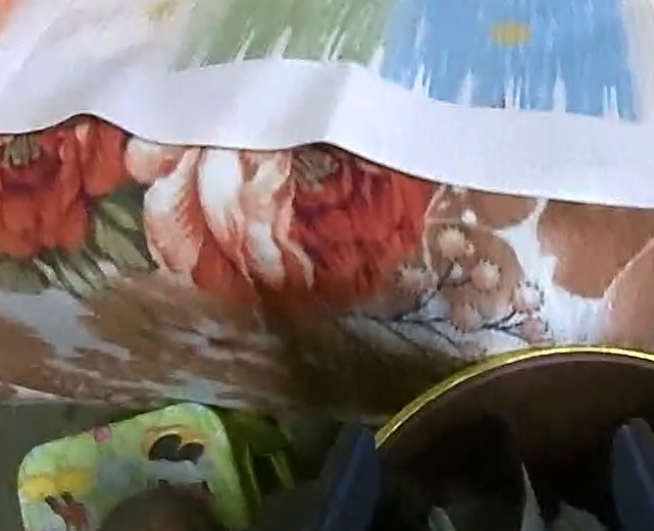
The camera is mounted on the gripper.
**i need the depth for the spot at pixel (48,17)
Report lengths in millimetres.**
311 mm

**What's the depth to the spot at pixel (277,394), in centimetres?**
38.2 cm

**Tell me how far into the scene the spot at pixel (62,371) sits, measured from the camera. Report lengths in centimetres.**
47.1 cm

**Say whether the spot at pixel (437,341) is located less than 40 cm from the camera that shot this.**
Yes

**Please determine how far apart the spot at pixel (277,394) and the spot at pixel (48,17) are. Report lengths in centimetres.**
26.2 cm

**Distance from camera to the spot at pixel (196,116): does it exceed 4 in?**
Yes

